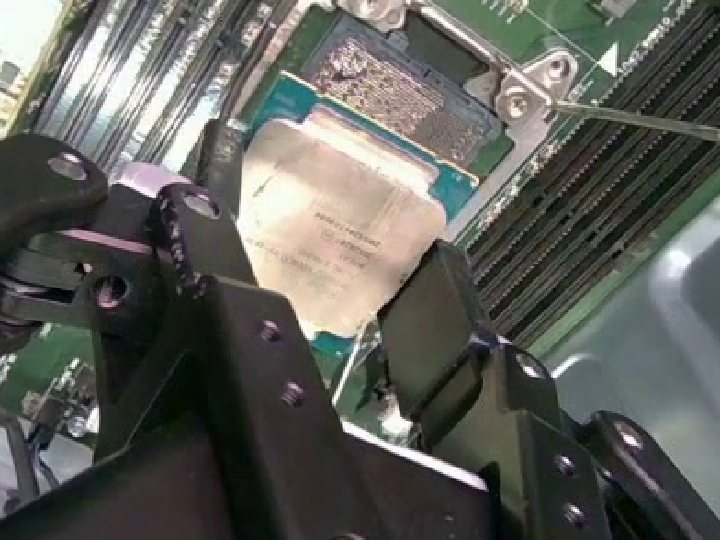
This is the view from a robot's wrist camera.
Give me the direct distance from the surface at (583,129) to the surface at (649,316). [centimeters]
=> 5.8 cm
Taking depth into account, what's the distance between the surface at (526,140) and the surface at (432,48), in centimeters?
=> 3.6 cm
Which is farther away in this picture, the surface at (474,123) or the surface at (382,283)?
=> the surface at (474,123)
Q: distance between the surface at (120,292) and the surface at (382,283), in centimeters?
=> 6.6 cm
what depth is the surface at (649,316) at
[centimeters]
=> 21.7 cm
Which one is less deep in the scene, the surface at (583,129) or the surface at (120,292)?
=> the surface at (120,292)
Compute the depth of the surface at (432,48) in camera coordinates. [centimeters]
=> 18.2 cm
